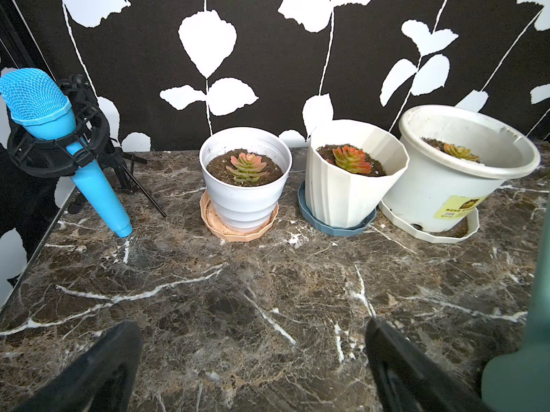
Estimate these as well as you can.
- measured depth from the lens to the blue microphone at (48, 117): 0.20 m
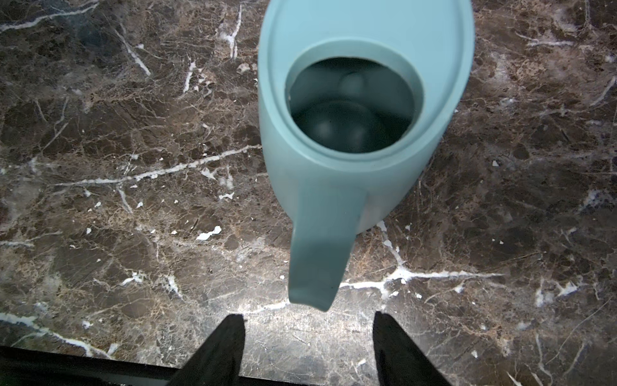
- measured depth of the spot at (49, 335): 0.25 m
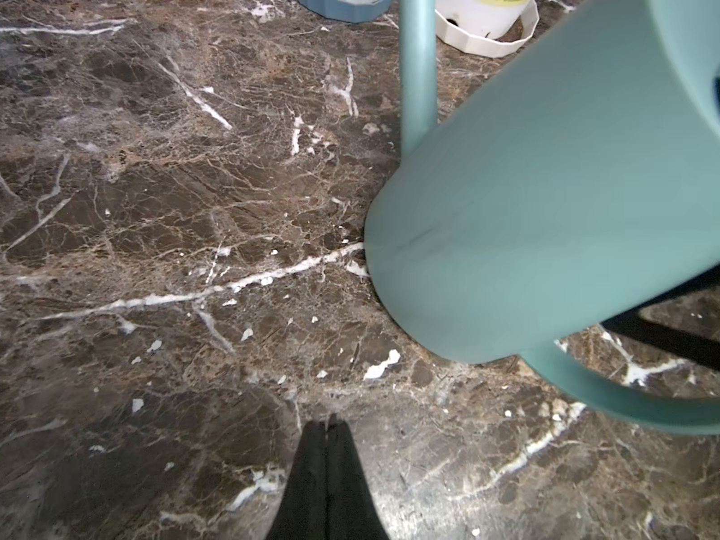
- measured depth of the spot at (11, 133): 0.18 m
